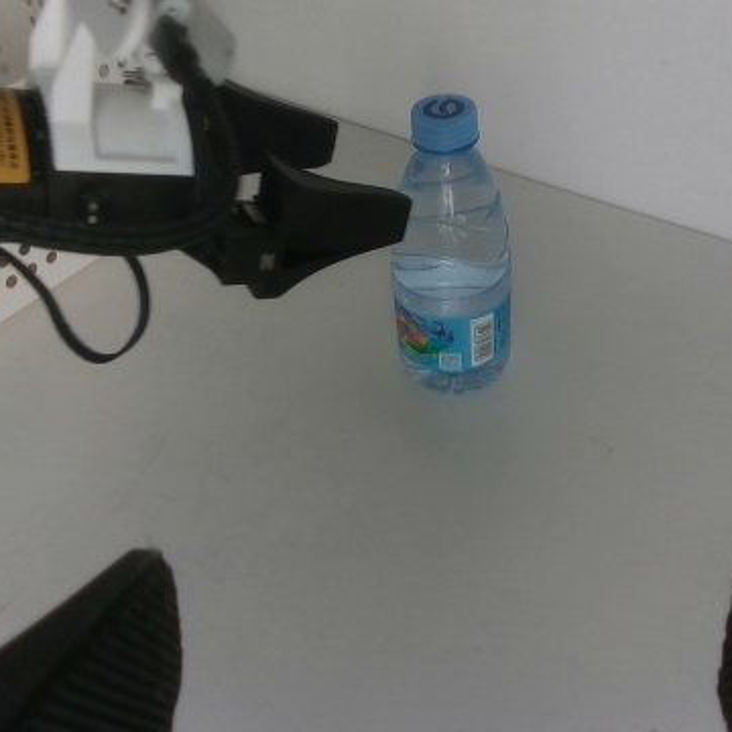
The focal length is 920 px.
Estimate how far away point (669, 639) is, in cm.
41.0
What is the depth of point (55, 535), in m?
0.469
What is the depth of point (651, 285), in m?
0.598
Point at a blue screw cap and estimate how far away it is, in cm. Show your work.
Position in the image: (446, 127)
Endpoints: (411, 124), (476, 124)
Apparent size = 476 − 411 = 65 px
True size ≈ 3.0 cm
Distance from the camera = focal length × true size / apparent size = 920 × 3.0 / 65 = 42.5 cm
